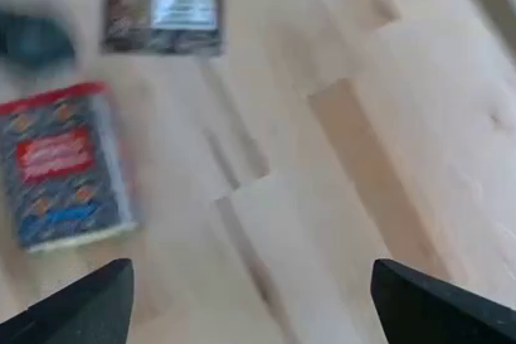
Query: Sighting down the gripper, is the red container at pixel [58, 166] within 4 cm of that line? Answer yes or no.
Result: No
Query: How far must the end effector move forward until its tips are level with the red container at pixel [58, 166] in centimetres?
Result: 10.9
